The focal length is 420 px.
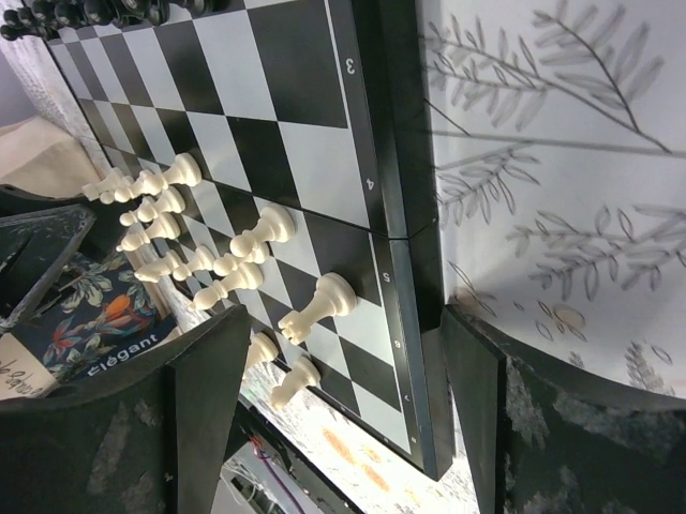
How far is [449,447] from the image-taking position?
0.617 feet

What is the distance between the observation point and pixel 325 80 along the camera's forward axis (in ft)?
0.36

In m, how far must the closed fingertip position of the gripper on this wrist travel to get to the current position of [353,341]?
0.03

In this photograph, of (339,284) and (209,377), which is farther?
(339,284)

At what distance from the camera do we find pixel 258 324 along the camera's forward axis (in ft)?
0.83

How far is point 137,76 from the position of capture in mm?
194

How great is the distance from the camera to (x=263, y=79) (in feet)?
0.42

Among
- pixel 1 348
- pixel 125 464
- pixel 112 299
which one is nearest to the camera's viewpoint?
pixel 125 464

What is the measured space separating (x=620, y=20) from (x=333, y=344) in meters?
0.15

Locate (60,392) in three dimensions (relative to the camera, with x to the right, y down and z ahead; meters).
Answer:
(-0.052, 0.024, 0.075)

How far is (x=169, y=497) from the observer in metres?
0.09

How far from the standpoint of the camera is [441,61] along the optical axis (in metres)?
0.10

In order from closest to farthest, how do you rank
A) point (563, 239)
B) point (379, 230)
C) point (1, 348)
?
point (563, 239) < point (379, 230) < point (1, 348)

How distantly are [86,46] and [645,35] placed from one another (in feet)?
0.84

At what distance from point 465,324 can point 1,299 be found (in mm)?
273

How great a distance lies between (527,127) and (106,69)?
0.727 feet

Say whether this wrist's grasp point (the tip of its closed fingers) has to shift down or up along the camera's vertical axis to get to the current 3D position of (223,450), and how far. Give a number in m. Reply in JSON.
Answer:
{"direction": "down", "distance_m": 0.035}

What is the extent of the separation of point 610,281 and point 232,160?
0.452 feet

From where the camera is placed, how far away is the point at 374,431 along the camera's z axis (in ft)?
0.68

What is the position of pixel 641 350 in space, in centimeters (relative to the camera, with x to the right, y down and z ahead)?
(7.5, 2.3, 10.5)

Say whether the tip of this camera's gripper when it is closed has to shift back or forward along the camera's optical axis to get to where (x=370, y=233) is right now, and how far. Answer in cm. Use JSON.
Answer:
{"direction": "back", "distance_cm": 1.9}

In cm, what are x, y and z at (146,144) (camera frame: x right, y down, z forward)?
(-11.3, -6.6, 23.5)

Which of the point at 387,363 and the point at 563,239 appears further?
the point at 387,363

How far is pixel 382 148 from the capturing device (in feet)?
0.36

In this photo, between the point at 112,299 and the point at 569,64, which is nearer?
the point at 569,64

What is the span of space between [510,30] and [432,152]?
37 millimetres

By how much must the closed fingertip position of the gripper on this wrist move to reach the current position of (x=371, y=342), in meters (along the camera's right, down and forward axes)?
(0.011, 0.012, 0.014)
